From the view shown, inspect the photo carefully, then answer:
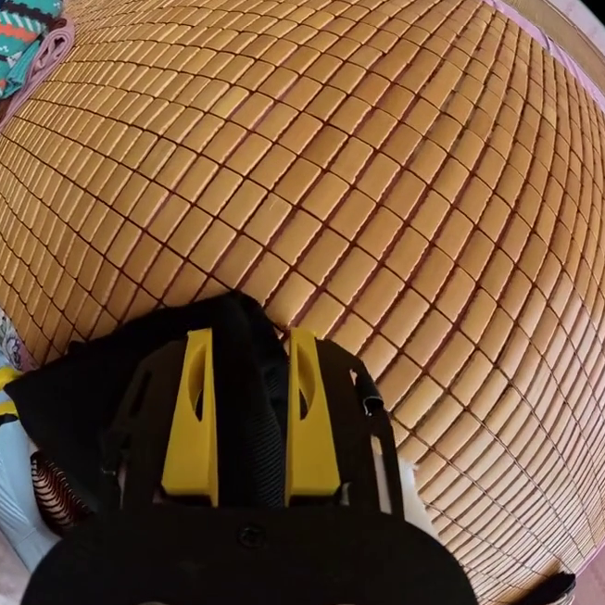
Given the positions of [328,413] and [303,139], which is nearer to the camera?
[328,413]

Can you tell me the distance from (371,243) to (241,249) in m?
0.086

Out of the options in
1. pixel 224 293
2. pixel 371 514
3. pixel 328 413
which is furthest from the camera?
pixel 224 293

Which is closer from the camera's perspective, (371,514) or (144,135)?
(371,514)

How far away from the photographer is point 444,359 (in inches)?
6.60

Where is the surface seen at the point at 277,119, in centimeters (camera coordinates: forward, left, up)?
(17.1, 1.3, 13.8)

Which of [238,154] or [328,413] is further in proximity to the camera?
[238,154]

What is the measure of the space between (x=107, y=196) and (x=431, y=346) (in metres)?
0.276

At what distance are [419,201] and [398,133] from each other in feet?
0.184

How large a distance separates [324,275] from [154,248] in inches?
4.89

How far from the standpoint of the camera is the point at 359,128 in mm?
171

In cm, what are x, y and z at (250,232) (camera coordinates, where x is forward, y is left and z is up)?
(16.8, 3.4, 4.8)

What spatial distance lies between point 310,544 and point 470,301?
7.16 inches

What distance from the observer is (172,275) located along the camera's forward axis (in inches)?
6.61

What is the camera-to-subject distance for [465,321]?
0.168m

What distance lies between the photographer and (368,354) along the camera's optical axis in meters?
0.168

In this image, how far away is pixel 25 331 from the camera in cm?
17.0

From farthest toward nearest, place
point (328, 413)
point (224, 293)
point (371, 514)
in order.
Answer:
point (224, 293) → point (328, 413) → point (371, 514)

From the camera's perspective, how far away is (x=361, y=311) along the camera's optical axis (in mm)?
168

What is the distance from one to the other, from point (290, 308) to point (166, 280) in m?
0.091

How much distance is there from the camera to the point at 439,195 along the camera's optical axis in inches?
6.69

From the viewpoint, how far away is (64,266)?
0.555 feet

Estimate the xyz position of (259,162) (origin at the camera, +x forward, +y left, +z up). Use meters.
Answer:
(0.170, 0.027, 0.100)
